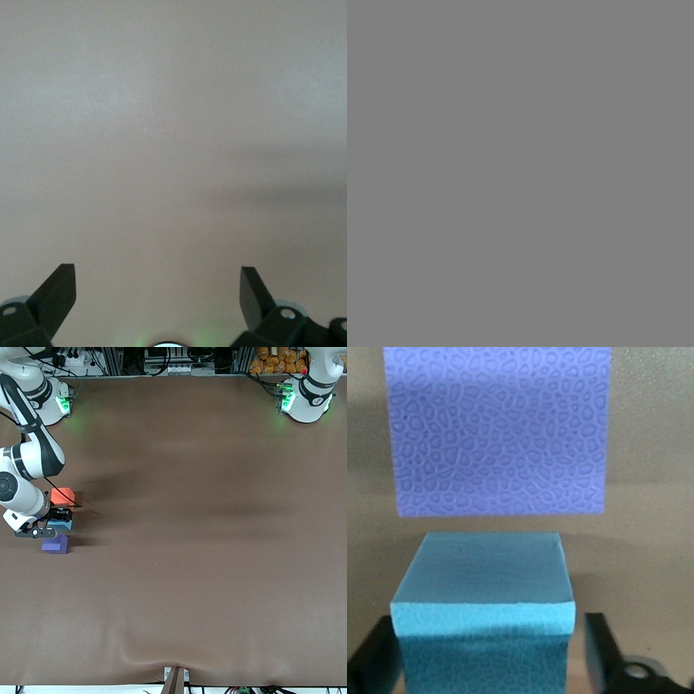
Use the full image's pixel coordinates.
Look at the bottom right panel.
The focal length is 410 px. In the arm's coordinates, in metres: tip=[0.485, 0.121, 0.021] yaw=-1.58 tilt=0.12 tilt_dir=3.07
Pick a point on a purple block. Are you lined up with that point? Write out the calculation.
Purple block: at (497, 404)
Spot straight below the gripper: (494, 636)
Offset right in the image ≈ 0.006 m
Offset up in the image ≈ 0.093 m
Image right, in the arm's axes = (cos(yaw), sin(yaw)) = (cos(-1.58), sin(-1.58)) = (-0.009, -1.000)
Image up, in the arm's axes = (-sin(yaw), cos(yaw)) = (1.000, -0.009)
Move = offset right × image right + offset up × image up = 0.006 × (-0.009, -1.000) + 0.093 × (1.000, -0.009) = (0.093, -0.007) m
Target = tip + move = (0.485, 0.121) + (0.093, -0.007) = (0.578, 0.114) m
Distance to move = √(0.093² + (-0.007)²) = 0.093 m
Lined up (within 0.02 m)? 0.093 ≥ 0.02, so no
